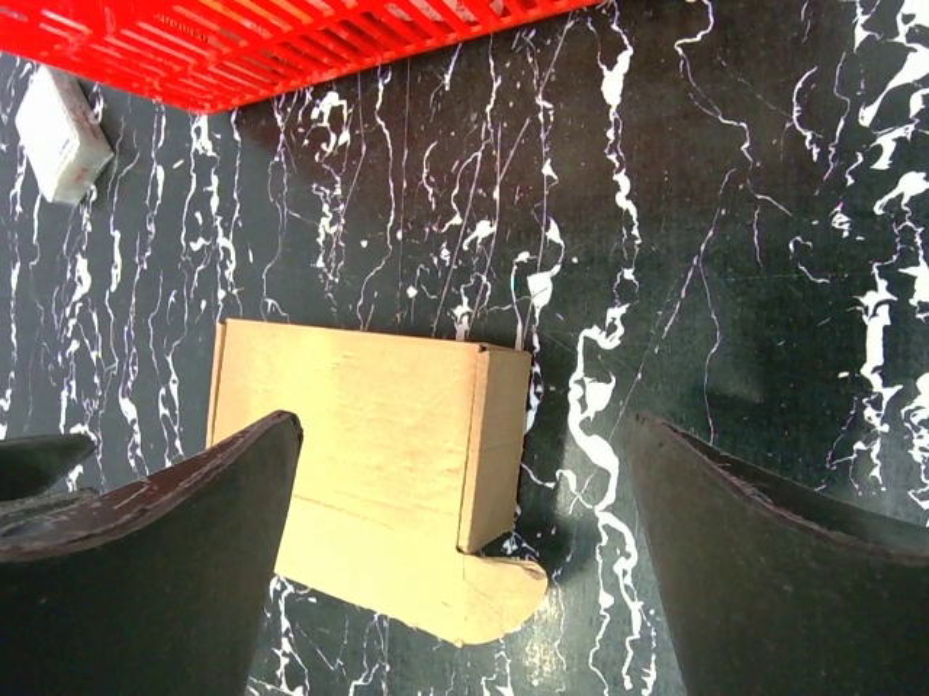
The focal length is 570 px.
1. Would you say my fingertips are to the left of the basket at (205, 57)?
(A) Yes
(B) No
(B)
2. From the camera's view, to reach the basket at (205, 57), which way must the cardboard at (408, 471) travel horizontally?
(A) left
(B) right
(A)
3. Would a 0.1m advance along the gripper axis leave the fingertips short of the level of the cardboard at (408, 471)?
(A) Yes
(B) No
(B)
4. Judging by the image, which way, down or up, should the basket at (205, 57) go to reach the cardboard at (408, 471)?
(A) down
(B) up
(A)
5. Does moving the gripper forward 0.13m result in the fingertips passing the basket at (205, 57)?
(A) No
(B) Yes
(A)
